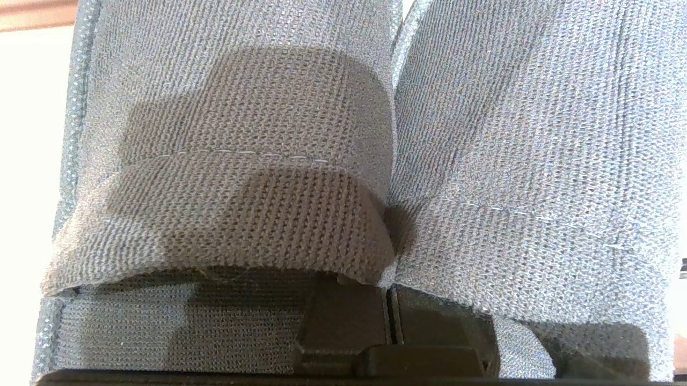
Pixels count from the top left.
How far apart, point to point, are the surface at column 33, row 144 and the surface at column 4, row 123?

6.3 cm

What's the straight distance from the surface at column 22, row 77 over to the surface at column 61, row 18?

14.3 cm

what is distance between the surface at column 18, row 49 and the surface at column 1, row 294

45.0 cm

